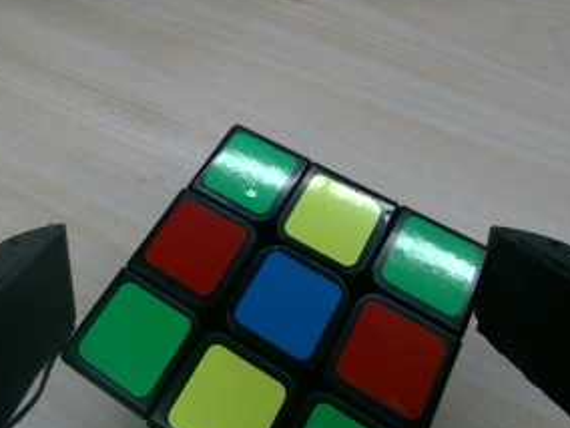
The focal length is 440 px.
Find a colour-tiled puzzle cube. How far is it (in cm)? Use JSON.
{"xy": [271, 330], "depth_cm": 7.5}
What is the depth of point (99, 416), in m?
0.119
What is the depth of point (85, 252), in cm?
14.1
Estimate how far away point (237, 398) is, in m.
0.072
